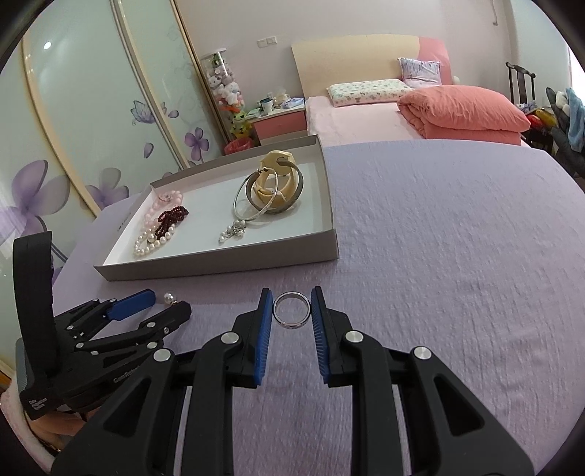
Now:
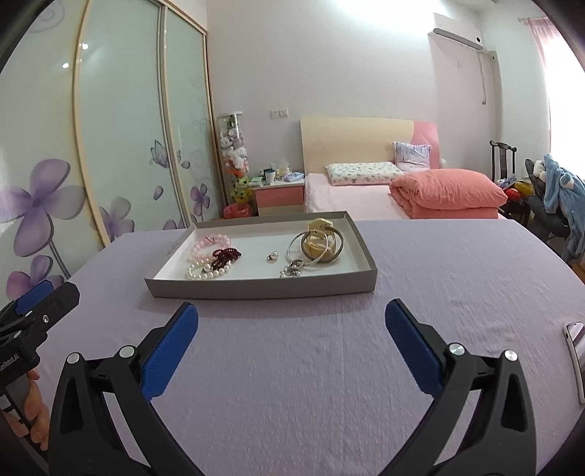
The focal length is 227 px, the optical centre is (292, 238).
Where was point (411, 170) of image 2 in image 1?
[420, 86]
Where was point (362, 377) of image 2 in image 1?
[287, 412]
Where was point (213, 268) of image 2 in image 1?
[156, 237]
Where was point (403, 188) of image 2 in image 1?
[412, 105]
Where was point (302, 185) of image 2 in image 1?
[303, 110]
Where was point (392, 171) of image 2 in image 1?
[400, 87]
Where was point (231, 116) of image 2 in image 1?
[215, 55]
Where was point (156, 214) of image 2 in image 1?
[150, 171]
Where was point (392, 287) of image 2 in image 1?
[369, 254]
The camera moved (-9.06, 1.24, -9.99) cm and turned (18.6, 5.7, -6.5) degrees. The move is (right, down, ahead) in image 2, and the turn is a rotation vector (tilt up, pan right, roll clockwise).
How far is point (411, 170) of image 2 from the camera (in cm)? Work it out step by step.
In image 1: (420, 86)
Lens distortion: too large to triangulate
Estimated depth ≈ 181.6 cm
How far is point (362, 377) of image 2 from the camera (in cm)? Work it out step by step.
In image 1: (287, 412)
Lens distortion: too large to triangulate
Estimated depth ≈ 16.9 cm
